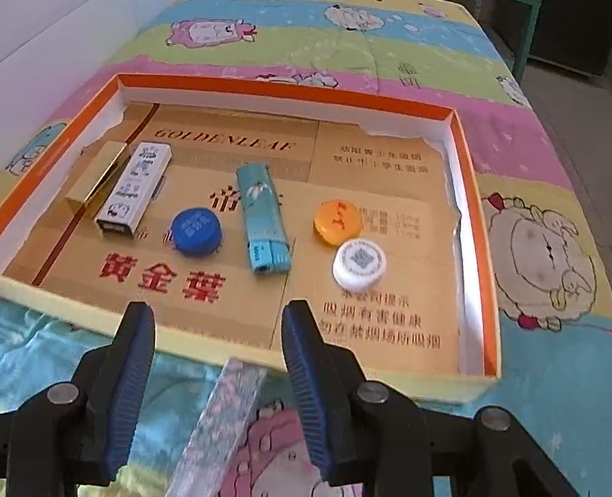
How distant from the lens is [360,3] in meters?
0.588

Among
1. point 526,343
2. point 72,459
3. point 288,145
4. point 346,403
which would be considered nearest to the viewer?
point 72,459

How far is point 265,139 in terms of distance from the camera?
325mm

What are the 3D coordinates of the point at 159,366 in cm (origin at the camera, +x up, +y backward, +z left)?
(-6.3, -20.2, 7.3)

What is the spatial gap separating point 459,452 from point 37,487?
77mm

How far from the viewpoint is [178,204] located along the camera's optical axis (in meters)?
0.270

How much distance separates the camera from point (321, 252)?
10.05 inches

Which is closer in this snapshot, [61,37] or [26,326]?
[26,326]

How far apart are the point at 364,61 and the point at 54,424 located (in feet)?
1.497

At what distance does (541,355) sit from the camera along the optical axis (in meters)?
0.221

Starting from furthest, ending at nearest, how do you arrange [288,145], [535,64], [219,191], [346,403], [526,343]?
[535,64], [288,145], [219,191], [526,343], [346,403]

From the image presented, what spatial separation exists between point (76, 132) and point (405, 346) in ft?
0.930

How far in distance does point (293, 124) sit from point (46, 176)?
0.663 feet

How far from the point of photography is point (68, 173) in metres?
0.283

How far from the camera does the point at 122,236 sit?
0.252 metres

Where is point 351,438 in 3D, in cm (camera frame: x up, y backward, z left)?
(-3.7, -7.5, -1.0)

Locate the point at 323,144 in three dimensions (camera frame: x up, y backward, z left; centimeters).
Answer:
(8.1, -32.5, -1.5)

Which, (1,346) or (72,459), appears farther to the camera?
(1,346)

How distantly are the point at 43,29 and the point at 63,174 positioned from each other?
17.6cm

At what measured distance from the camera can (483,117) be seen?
0.382 m

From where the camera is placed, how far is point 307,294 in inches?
9.36

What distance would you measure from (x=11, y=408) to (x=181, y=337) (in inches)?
4.20

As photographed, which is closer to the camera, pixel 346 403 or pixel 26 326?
pixel 346 403
